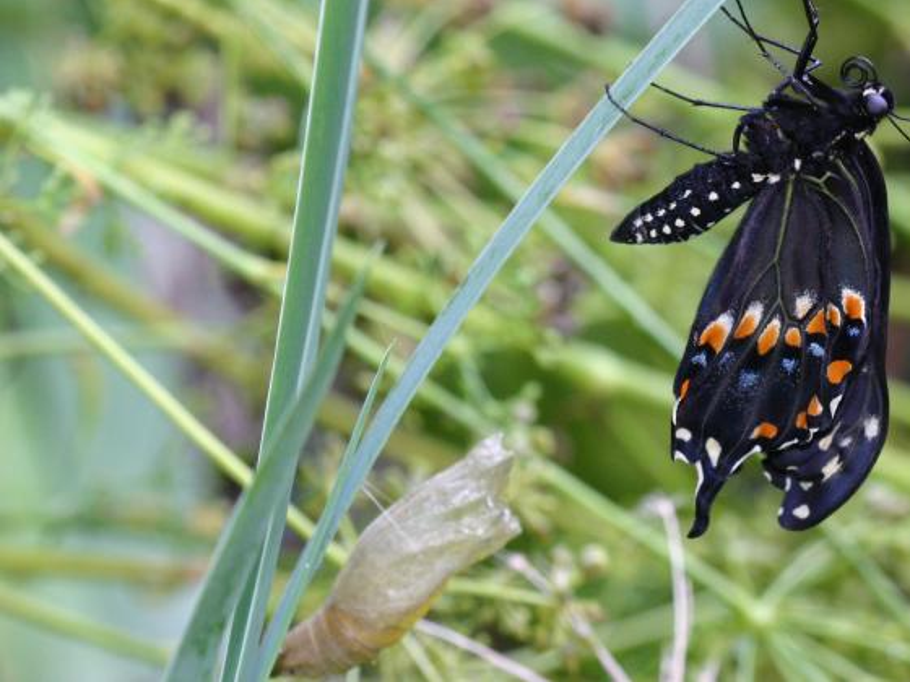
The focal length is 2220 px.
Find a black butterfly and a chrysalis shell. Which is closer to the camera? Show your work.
Black butterfly: at (785, 286), depth ≈ 23.8 cm
Chrysalis shell: at (405, 562), depth ≈ 18.6 cm
Comparison: 18.6 < 23.8
Closer to the camera: chrysalis shell
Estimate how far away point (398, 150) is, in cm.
25.1
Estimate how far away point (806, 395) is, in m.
0.230
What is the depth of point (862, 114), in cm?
24.7
